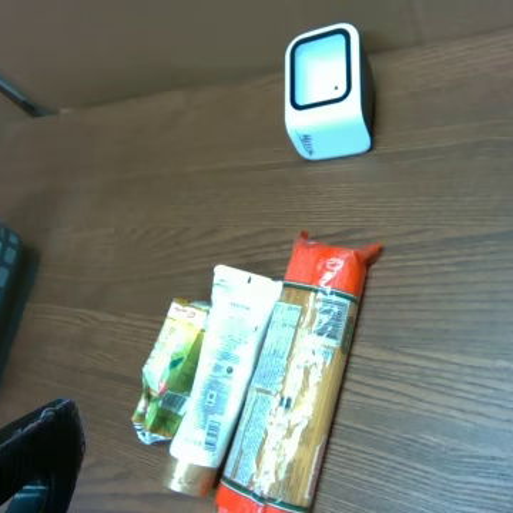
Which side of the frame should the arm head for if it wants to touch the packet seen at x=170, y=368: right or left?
left
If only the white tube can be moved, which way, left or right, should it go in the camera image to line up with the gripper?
right
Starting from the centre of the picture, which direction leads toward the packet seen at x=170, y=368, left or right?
left
